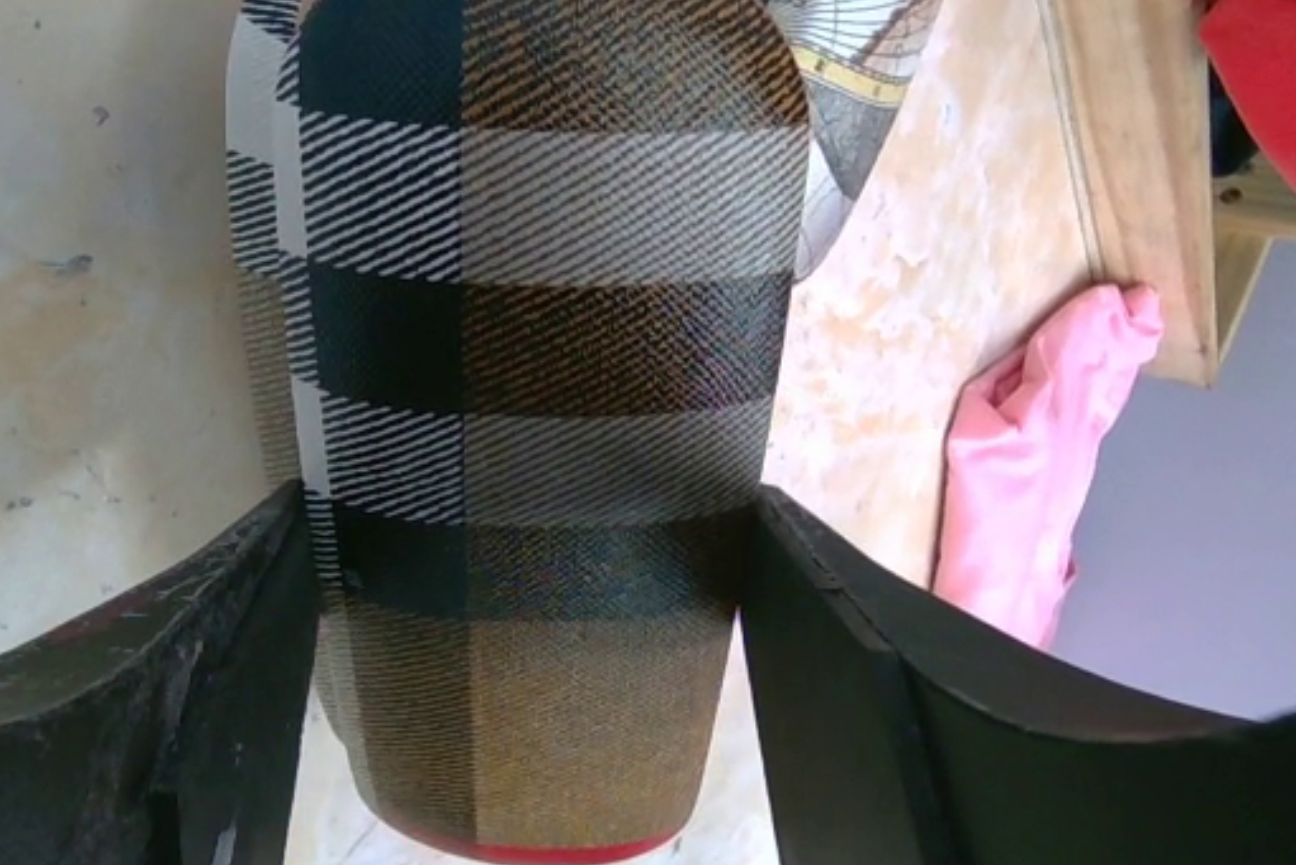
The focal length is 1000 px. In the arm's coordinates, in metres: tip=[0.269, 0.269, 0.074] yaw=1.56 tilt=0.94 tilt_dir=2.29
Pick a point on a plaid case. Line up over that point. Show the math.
Plaid case: pixel (516, 216)
Going straight down, the gripper lands at: (545, 500)
Gap right in the image ≈ -0.026 m
Gap up in the image ≈ 0.048 m
Image right, in the arm's axes = (cos(yaw), sin(yaw)) = (cos(1.56), sin(1.56)) = (0.011, 1.000)
Image up, in the arm's axes = (-sin(yaw), cos(yaw)) = (-1.000, 0.011)
Move = gap right × image right + gap up × image up = -0.026 × (0.011, 1.000) + 0.048 × (-1.000, 0.011) = (-0.048, -0.025) m
Goal = tip + move = (0.269, 0.269) + (-0.048, -0.025) = (0.221, 0.244) m
Distance to move = √((-0.048)² + (-0.025)²) = 0.054 m
Lined up before moving (within 0.02 m)? 0.054 ≥ 0.02, so no
